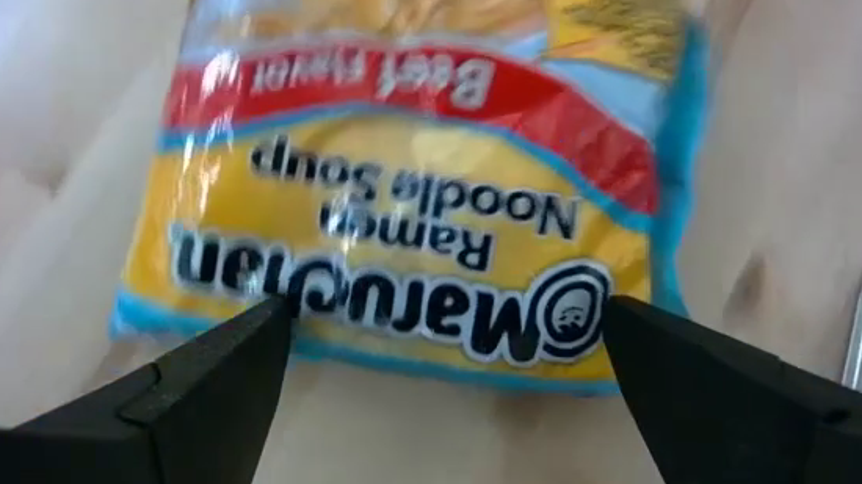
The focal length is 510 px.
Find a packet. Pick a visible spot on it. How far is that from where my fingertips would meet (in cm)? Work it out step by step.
Where the fingertips would meet: pixel (448, 317), depth ≈ 11.0 cm
Packet: pixel (419, 176), depth ≈ 10.4 cm
Ahead = object depth - fingertip depth = 10.4 - 11.0 = -0.6 cm
Right of the fingertips ≈ -0.6 cm
Down from the fingertips ≈ -3.0 cm
Straight-line distance = √(ahead² + right² + down²) = √((-0.6)² + (-0.6)² + (-3.0)²) = 3.1 cm
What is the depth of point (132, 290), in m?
0.111
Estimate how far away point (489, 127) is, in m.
0.104
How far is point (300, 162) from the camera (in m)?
0.104
